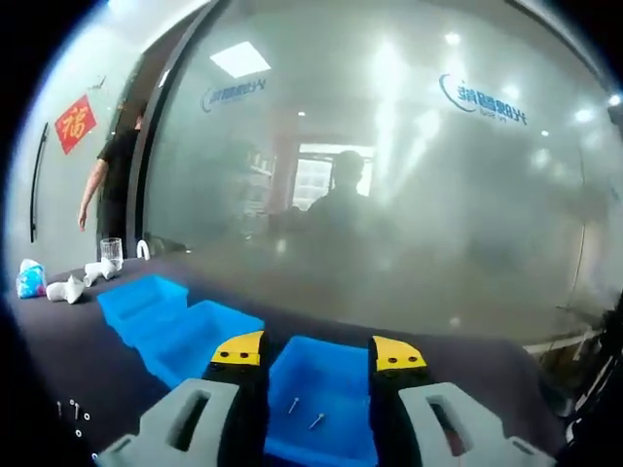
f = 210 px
viewer distance to the end blue plastic bin at (320,400) (meters):
0.19
distance from the point at (174,251) to the end blue plastic bin at (320,400) (meters):
0.61
farther-by the point at (174,251) vs the point at (429,209) (meters):
0.19
distance camera to the point at (227,211) (meters):
0.46
the point at (230,170) ↔ the point at (227,211) distance (meters):
0.10
